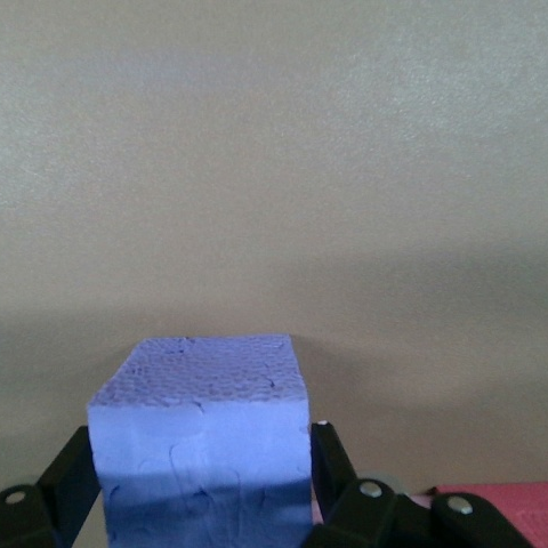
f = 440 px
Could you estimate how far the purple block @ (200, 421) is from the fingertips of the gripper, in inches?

Something like 2.0 in.

